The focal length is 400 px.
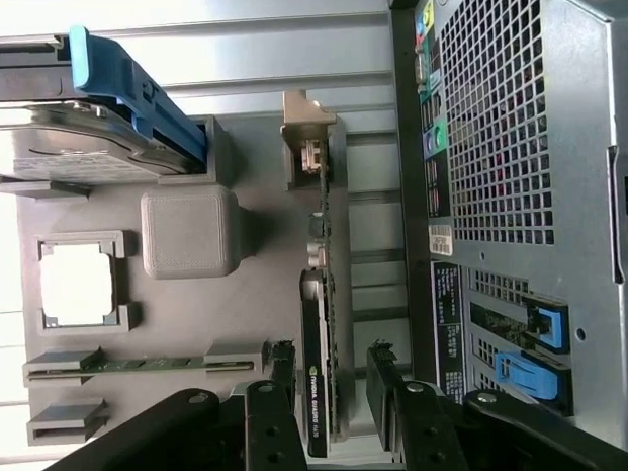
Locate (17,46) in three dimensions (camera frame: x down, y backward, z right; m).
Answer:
(-0.054, -0.112, -0.084)

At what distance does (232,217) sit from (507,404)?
94mm

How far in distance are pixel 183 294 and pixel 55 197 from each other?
0.104 meters

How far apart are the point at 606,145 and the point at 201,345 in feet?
0.785

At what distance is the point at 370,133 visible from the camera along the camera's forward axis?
27.0 cm

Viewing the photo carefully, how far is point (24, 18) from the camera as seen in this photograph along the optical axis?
264mm

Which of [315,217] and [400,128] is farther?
[400,128]

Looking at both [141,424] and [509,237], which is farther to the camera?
[509,237]

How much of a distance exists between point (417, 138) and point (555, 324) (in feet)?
0.517

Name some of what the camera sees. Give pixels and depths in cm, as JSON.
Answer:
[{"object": "upright gpu", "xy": [315, 418], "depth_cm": 19.3}]

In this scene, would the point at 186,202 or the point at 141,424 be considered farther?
the point at 186,202

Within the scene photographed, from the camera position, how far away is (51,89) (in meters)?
0.113

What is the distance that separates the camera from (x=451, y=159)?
21.3cm

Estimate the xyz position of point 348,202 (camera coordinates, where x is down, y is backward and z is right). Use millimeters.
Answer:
(-23, -270, 23)

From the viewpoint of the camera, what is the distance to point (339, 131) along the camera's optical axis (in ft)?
0.863

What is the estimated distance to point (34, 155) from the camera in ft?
0.520

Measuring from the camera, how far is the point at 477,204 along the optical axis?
185mm

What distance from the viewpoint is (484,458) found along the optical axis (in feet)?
0.315
